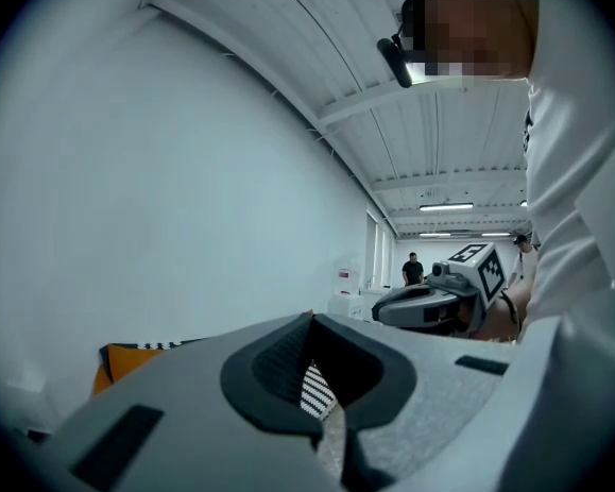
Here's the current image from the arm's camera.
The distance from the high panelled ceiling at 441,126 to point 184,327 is 124.7 in.
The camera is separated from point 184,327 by 30.6 in.
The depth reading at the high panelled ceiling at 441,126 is 52.4 in.
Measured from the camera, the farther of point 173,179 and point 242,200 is point 242,200.
